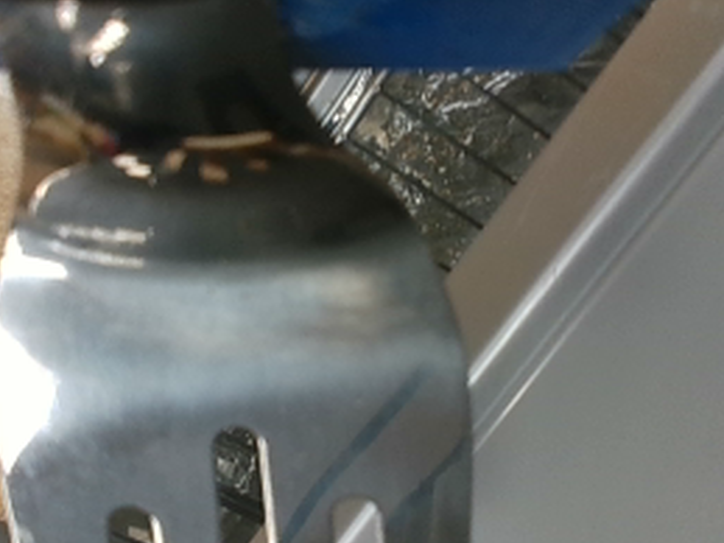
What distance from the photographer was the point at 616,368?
0.170 m

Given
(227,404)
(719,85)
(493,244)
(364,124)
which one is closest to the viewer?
(227,404)

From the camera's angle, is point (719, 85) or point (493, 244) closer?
point (719, 85)

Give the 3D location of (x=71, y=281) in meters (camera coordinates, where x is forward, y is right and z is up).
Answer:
(0.076, -0.026, -0.001)

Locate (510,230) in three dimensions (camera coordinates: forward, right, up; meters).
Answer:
(0.173, 0.030, 0.008)

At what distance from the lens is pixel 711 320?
0.555 feet

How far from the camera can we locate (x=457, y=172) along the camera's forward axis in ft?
1.088

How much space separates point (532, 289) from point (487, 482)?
0.042 meters

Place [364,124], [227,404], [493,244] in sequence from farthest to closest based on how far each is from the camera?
[364,124]
[493,244]
[227,404]

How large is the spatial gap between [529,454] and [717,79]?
0.081 metres

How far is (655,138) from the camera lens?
15.7cm

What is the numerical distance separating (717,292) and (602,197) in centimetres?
3.1

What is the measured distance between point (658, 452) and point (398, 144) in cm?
17.5

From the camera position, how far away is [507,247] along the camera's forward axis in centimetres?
17.2

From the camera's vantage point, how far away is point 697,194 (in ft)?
0.523

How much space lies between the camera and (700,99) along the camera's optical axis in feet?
0.506

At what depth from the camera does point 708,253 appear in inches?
6.45

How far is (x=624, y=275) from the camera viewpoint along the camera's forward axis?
16.4 centimetres

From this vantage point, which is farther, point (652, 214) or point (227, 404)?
point (652, 214)

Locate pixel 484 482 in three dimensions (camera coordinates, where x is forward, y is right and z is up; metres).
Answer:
(0.177, 0.025, -0.043)

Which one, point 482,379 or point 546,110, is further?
point 546,110

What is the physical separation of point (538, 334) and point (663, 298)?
25 millimetres

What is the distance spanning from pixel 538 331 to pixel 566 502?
4.0cm
